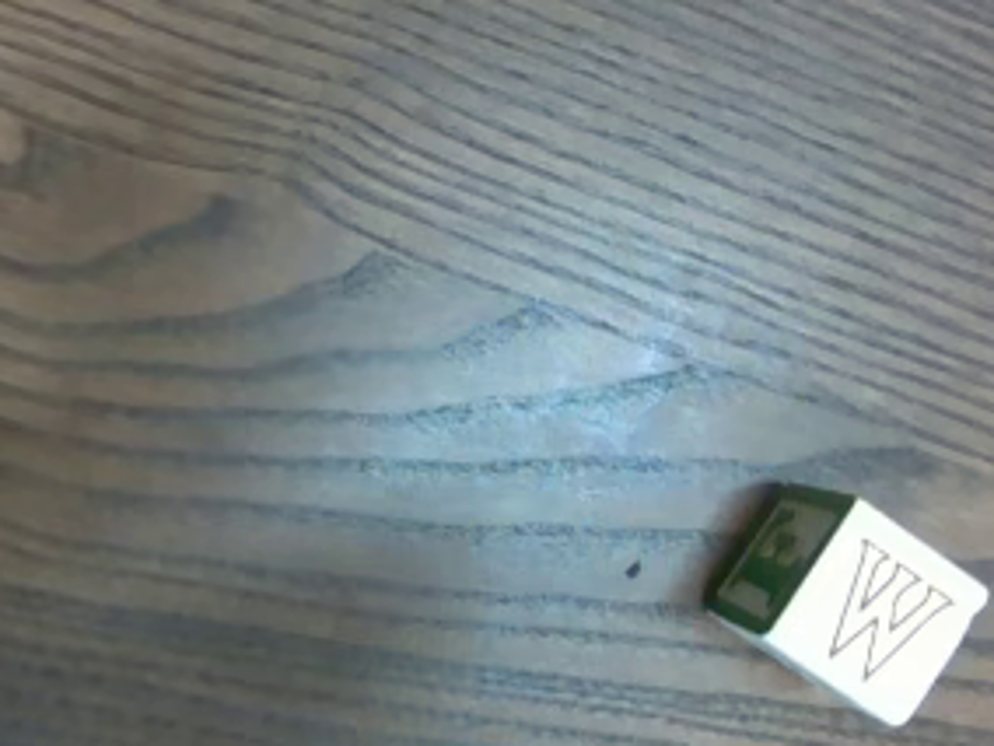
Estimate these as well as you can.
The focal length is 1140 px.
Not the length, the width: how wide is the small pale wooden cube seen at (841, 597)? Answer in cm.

4.0

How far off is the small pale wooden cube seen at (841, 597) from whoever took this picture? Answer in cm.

19.5

